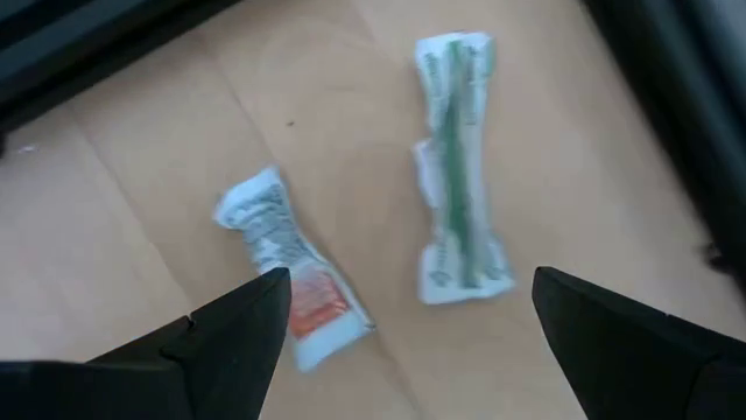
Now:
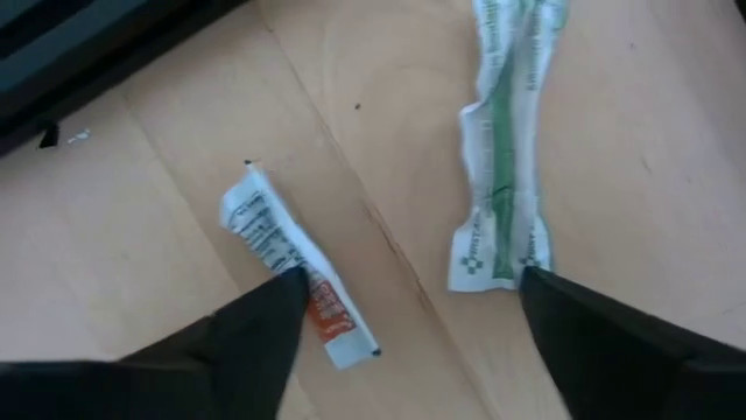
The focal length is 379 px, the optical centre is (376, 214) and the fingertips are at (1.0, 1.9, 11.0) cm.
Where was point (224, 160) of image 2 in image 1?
[169, 180]
